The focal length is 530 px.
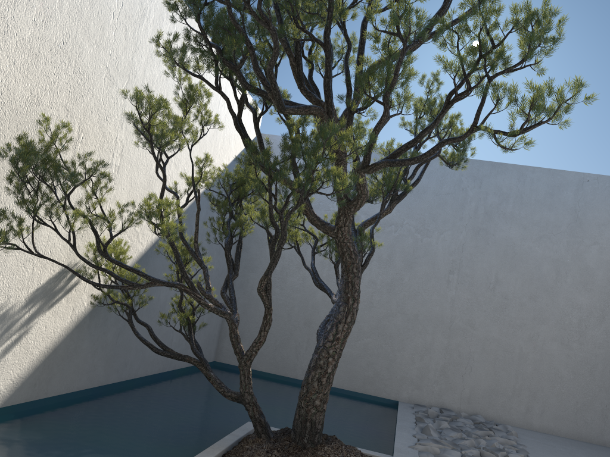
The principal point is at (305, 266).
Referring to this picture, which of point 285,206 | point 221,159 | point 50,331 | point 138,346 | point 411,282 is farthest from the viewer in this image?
point 411,282

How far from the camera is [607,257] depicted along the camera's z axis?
17.9ft

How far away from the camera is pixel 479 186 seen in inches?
227

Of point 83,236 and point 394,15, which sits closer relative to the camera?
point 394,15

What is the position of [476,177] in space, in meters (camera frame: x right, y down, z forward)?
(1.88, -0.98, 5.78)

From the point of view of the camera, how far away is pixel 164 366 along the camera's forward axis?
4.84 m

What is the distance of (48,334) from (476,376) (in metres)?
4.20

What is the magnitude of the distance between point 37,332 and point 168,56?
1781 mm

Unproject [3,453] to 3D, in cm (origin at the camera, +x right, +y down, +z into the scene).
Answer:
(-137, 85, 240)

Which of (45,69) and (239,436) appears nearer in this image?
(45,69)

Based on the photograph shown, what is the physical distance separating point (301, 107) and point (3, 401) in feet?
7.46

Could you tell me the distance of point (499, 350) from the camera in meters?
5.56

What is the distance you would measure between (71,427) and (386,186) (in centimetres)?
230

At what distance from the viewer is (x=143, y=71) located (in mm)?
3715

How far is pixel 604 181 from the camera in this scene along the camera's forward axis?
5524 millimetres

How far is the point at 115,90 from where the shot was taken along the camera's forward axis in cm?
343

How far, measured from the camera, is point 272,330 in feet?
19.8

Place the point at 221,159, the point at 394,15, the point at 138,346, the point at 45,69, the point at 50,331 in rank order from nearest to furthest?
the point at 394,15
the point at 45,69
the point at 50,331
the point at 138,346
the point at 221,159

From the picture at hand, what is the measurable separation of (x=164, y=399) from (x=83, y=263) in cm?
125

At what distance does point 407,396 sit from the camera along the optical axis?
18.7 feet

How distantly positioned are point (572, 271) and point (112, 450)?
4.79 metres

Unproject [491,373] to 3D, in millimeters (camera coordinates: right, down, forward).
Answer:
(1967, 1132, 5550)

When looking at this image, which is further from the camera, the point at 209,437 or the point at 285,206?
the point at 209,437
